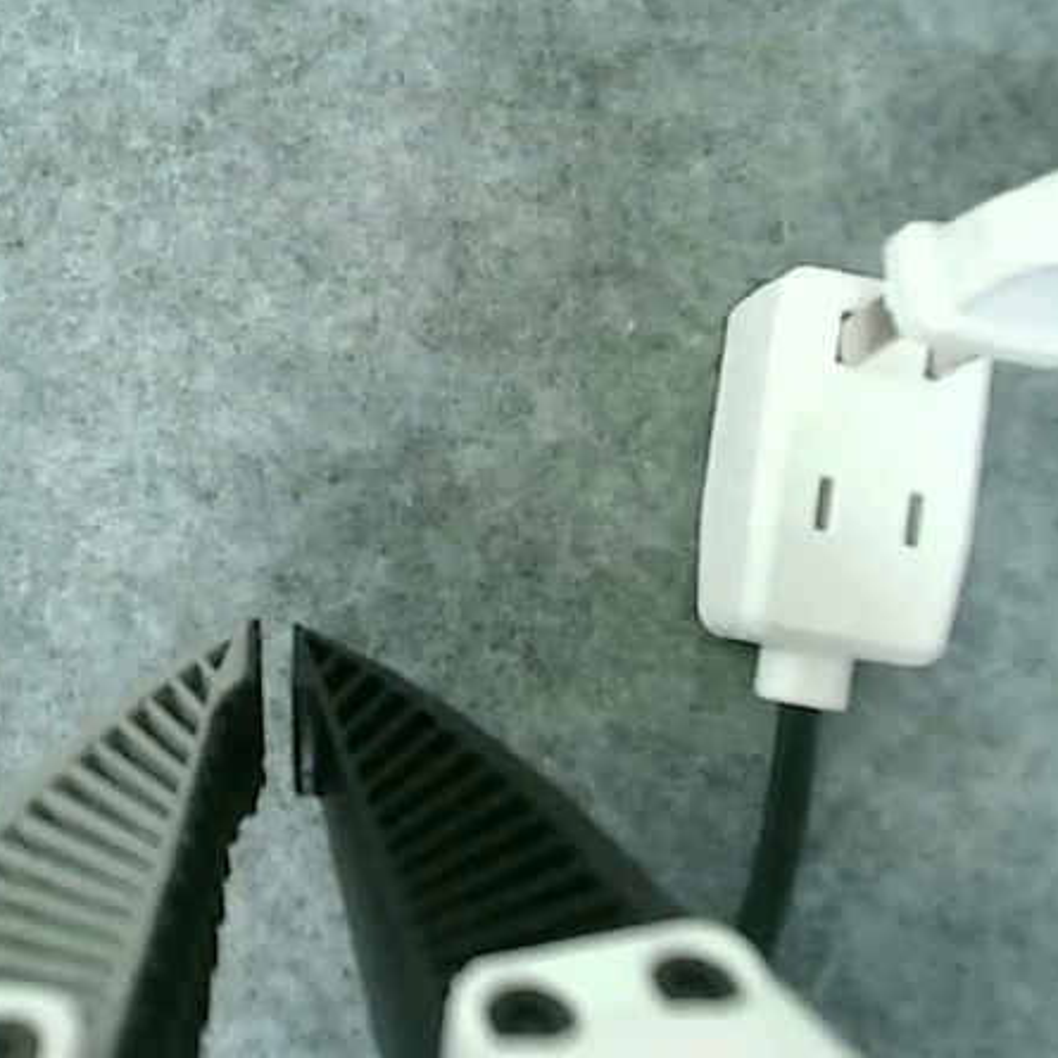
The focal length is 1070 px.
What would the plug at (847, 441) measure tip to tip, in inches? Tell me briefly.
Tip to tip, the plug at (847, 441) measures about 2.2 in.
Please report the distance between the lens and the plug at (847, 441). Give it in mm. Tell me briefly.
The plug at (847, 441) sits 137 mm from the camera.
